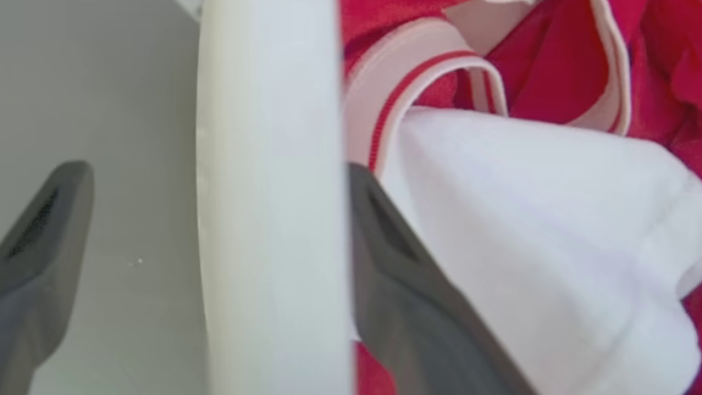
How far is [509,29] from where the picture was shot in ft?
0.556

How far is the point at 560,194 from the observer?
0.141 metres

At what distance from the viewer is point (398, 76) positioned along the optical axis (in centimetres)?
13.3

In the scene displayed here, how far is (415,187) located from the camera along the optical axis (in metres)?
0.134

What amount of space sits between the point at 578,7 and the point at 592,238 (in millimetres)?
59

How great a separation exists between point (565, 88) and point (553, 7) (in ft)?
0.069

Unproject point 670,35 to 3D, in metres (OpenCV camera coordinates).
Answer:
(0.081, -0.043, 0.176)

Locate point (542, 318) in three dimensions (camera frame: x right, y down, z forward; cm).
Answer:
(3.7, 2.4, 13.7)

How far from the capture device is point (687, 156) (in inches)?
6.78

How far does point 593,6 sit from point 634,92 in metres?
0.030

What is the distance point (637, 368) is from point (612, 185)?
0.038 m

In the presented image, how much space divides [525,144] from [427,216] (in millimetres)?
25

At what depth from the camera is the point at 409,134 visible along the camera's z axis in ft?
0.434

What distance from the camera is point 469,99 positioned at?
0.157 meters

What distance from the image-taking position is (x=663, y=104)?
7.08 inches

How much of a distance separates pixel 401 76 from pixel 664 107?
0.276ft

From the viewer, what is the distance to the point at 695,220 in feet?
0.514

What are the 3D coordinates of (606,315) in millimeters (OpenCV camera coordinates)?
(49, 23, 135)
